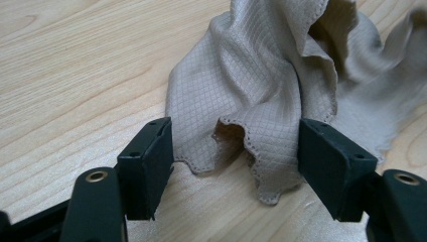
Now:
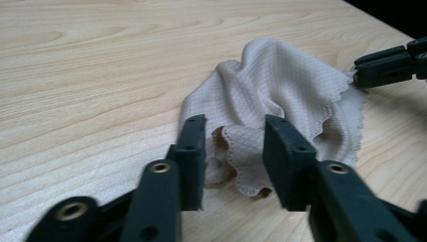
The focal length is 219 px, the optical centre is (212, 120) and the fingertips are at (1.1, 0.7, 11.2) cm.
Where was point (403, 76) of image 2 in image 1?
out of view
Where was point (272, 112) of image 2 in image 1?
[280, 73]
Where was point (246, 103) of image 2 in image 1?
[243, 67]
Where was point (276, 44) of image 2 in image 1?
out of view
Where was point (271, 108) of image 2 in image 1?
[278, 67]
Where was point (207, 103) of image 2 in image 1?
[199, 73]
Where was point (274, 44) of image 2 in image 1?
out of view
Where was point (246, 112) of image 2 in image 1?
[245, 78]
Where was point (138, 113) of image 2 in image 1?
[121, 97]
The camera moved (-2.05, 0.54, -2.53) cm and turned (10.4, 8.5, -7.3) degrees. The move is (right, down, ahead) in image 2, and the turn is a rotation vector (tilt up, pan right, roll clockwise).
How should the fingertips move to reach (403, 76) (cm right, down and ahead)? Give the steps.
Same point in image 1: out of view, so can't triangulate
Depth by eye ≈ 19.2 cm
Right of the camera ≈ 16.9 cm
Down from the camera ≈ -4.0 cm
From the fingertips = (right, down, depth) - fingertips = (16.9, -4.0, 19.2) - (1.1, 0.7, 11.2) = (15.8, -4.7, 8.0) cm
If I closed now, would that point be between the fingertips? no
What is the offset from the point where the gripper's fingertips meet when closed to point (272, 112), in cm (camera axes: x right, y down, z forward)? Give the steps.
Same point in image 1: (280, 73)
Lens distortion: small
Corrected for the turn = (280, 73) rotated by (-10.4, -8.5, 7.3) degrees = (247, 121)
Shift in x = 247 - 272 = -25 px
Pixels from centre = 247 - 212 = 35 px
Depth = (focal length · move right - pixels from centre · move ahead) / shift = (219 · (-2.05) - 35 · (-2.53)) / (-25) = (-448.95 - (-88.55)) / (-25) = -360.4 / (-25) = 14.4 cm
Right of the camera = (x - centre x) · depth / focal length = (272 - 212) · 14.4 / 219 = 3.9 cm
Down from the camera = (y - centre y) · depth / focal length = (112 - 120) · 14.4 / 219 = -0.5 cm
From the fingertips = (right, down, depth) - fingertips = (3.9, -0.5, 14.4) - (1.1, 0.7, 11.2) = (2.8, -1.2, 3.2) cm
If I closed now, would that point be between the fingertips? no
